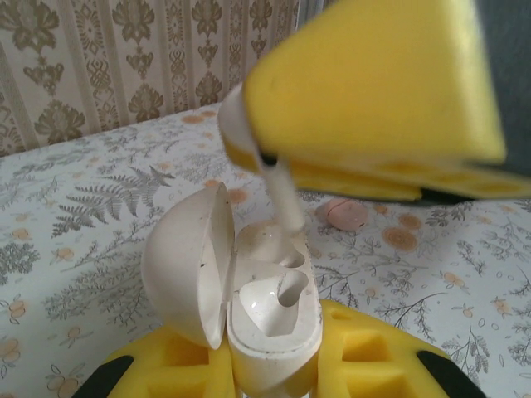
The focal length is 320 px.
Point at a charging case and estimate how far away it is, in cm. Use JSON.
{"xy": [211, 281], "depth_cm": 6.3}
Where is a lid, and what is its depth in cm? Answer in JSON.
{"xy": [187, 259], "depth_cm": 6.0}
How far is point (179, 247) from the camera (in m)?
0.063
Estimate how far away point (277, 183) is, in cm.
6.2
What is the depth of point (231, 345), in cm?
6.3
